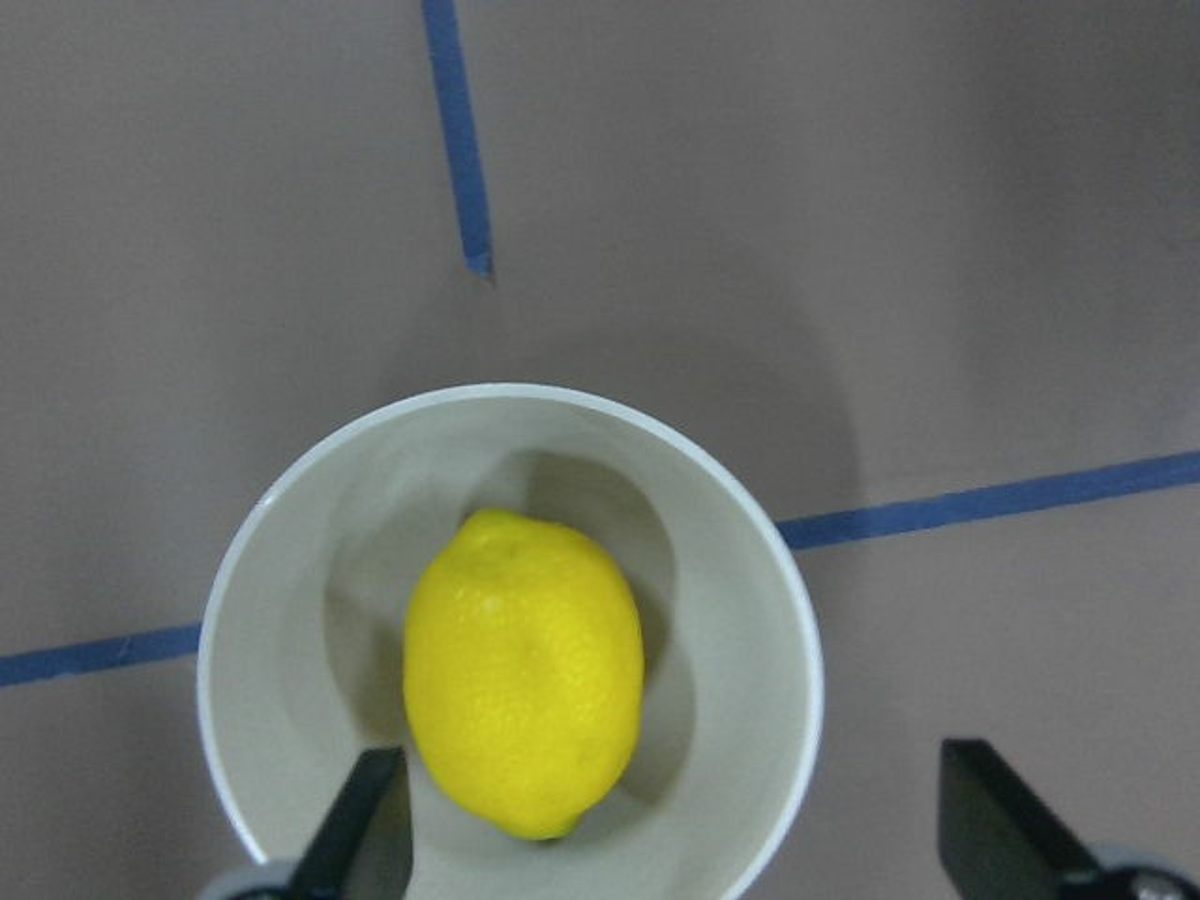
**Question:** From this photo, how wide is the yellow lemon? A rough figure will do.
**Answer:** 7 centimeters

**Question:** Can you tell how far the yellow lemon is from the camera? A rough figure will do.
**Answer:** 23 centimeters

